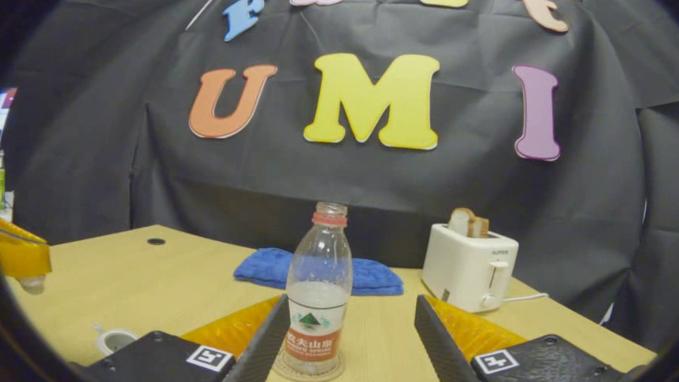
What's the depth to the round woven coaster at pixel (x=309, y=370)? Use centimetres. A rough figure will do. The depth is 21 cm.
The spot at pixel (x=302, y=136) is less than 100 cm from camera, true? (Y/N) Y
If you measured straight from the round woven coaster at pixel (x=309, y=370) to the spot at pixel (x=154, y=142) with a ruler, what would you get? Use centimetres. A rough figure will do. About 109 cm.
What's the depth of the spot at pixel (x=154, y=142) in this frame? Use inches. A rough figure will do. Roughly 33 in from the viewpoint.
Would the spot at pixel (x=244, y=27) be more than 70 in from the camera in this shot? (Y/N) N
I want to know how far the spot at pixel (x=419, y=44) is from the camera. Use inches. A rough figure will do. Looks like 24 in.
